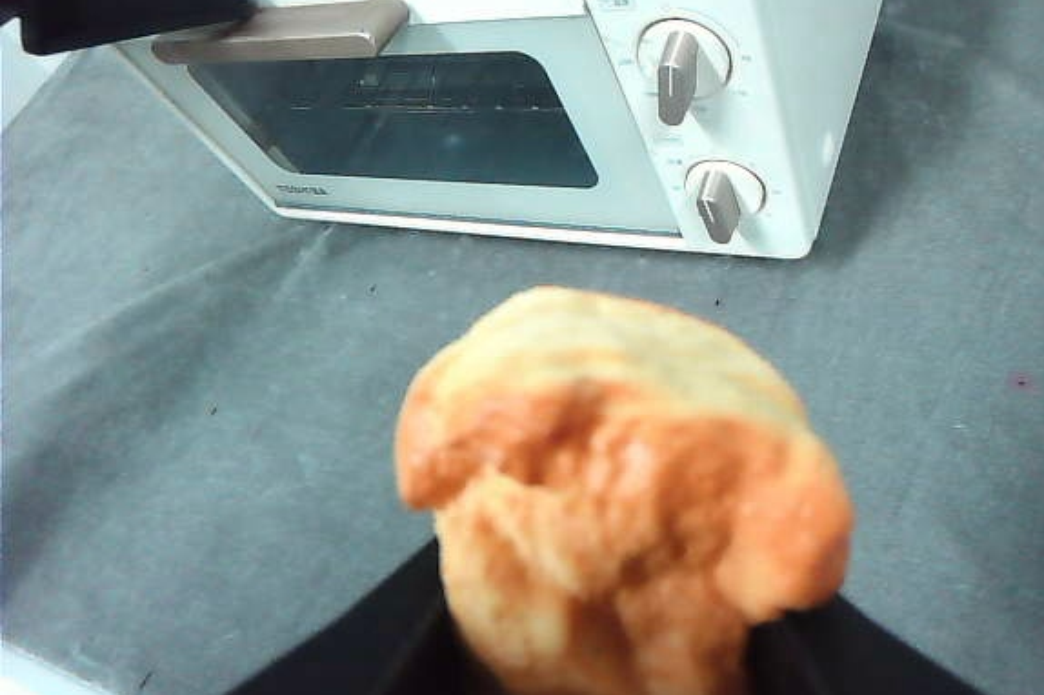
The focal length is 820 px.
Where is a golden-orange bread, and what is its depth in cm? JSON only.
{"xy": [628, 481], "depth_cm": 7.8}
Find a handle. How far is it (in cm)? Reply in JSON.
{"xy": [324, 31], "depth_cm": 33.0}
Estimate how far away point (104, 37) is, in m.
0.345
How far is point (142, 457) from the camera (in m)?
0.507
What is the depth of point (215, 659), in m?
0.413
